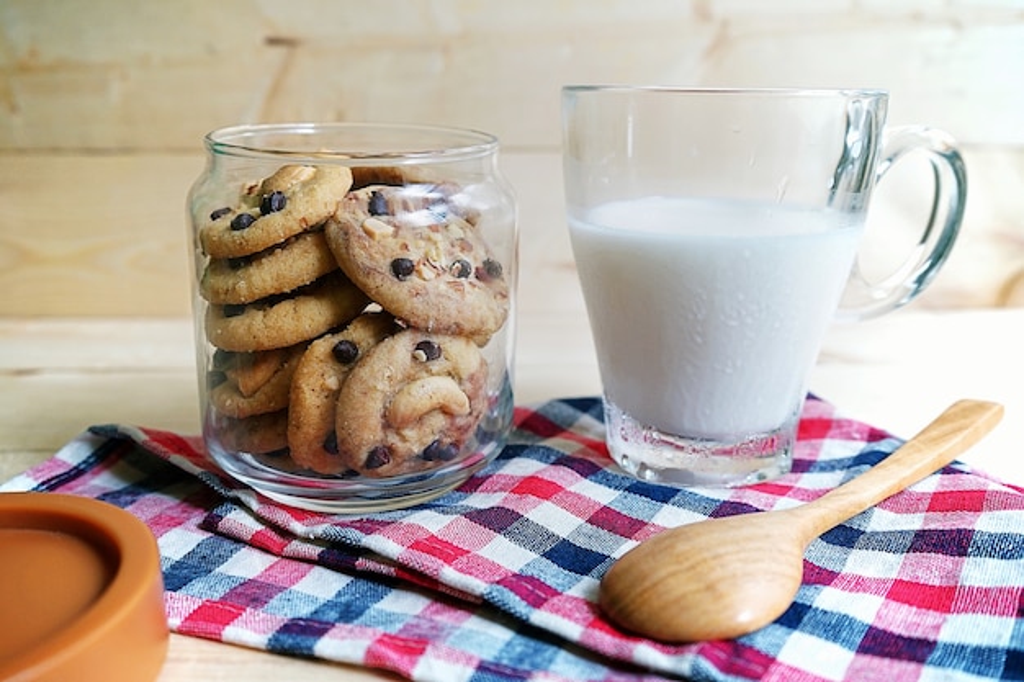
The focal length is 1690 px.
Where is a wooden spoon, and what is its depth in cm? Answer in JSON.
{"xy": [764, 545], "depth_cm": 45.5}
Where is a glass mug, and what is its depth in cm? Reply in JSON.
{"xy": [730, 257], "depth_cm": 49.7}
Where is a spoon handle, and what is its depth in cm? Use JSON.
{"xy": [903, 465], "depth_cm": 51.5}
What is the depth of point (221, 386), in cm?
50.8
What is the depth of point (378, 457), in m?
0.487
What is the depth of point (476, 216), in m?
0.514
